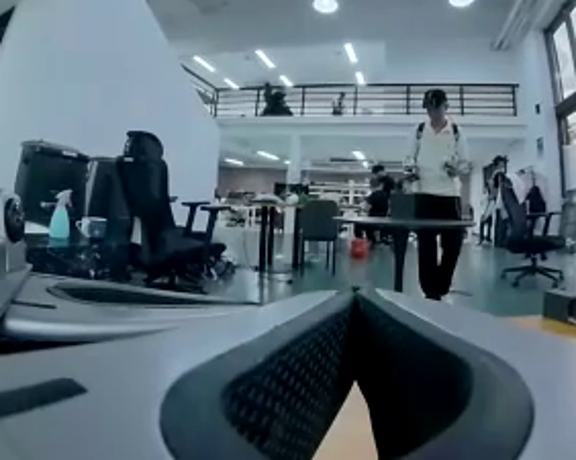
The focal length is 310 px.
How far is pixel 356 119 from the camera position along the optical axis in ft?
20.103

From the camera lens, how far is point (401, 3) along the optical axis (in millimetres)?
4975

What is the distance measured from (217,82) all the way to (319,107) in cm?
290.0

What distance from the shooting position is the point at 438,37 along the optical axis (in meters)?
5.304

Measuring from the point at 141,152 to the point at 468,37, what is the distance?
6.943 m

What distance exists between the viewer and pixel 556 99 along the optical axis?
3937 millimetres

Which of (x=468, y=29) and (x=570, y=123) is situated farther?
(x=468, y=29)

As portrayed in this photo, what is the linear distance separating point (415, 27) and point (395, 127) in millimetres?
2341

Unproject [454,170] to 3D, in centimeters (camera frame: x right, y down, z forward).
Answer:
(114.1, -37.1, 189.7)

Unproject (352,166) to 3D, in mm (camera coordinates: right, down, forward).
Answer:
(1474, -1445, 6968)

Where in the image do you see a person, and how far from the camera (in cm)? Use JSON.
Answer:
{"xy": [438, 166], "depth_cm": 196.9}

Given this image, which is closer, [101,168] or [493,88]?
[101,168]

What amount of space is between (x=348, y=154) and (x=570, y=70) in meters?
5.026

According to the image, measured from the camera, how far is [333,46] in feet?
19.566

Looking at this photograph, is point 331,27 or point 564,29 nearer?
point 564,29

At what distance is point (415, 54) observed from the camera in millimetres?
5709

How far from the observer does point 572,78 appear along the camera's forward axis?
3352 mm

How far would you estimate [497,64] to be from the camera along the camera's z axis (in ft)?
16.693
